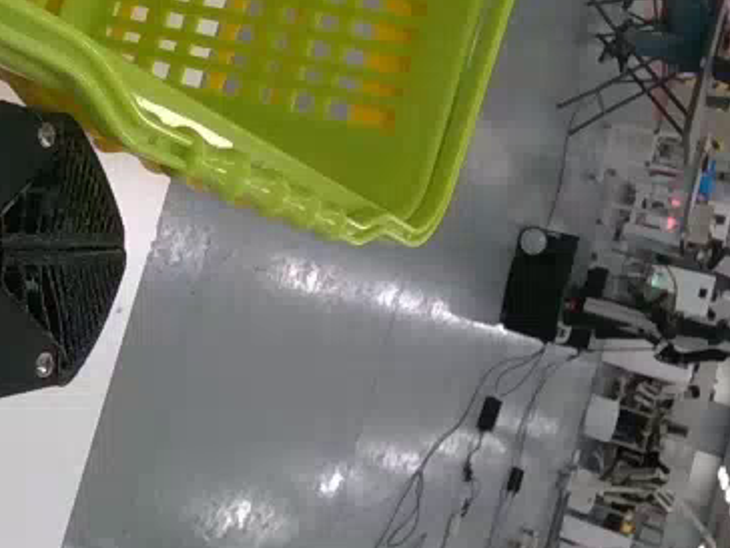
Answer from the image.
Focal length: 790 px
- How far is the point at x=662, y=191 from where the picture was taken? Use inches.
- Close to 279.3 in.
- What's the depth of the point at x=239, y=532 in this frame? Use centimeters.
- About 227.8 cm from the camera.
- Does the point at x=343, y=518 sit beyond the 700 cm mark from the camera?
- No.
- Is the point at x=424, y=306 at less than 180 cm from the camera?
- No.
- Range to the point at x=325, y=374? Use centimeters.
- It's about 252.2 cm away.
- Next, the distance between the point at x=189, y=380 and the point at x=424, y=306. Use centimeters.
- Just about 149.9 cm.
